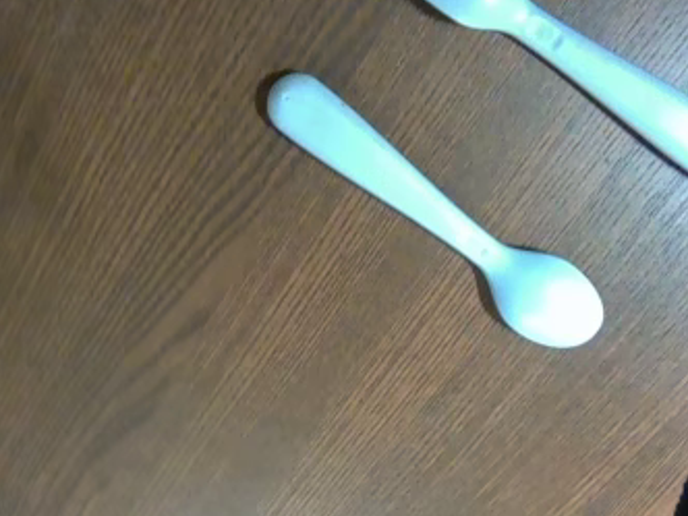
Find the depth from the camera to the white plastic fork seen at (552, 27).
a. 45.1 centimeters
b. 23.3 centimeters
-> b.
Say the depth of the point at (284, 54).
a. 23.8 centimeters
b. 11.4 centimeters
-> a.
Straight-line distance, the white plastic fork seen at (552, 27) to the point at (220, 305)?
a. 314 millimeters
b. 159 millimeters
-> b.
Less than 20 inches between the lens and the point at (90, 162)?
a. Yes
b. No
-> a.
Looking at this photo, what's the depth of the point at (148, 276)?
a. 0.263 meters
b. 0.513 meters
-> a.
